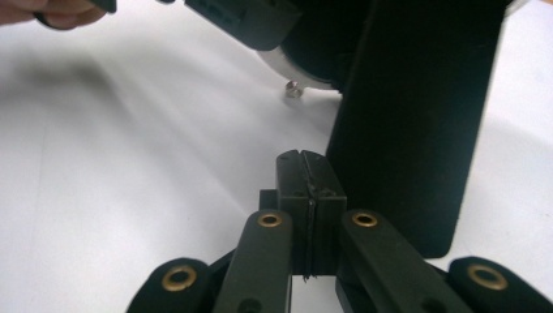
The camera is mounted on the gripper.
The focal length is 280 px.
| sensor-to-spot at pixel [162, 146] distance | 0.157 meters |
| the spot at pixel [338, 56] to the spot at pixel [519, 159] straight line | 0.130 meters |
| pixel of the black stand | [411, 131] |
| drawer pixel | drawer not visible |
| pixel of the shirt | shirt not found |
